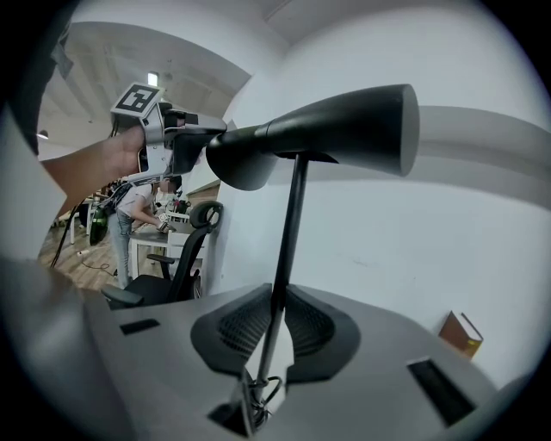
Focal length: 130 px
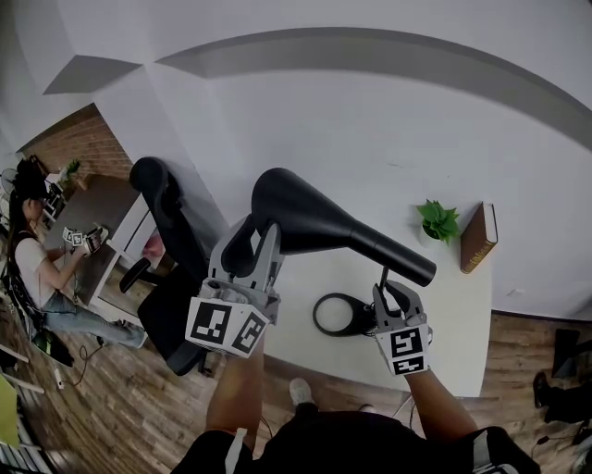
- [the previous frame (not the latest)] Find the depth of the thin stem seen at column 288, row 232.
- 107 mm.
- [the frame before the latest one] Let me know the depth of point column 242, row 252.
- 725 mm.
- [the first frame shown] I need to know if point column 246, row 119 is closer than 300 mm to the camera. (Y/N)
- N.
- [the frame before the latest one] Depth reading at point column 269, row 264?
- 649 mm.
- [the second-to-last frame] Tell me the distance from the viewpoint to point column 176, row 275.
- 494 mm.
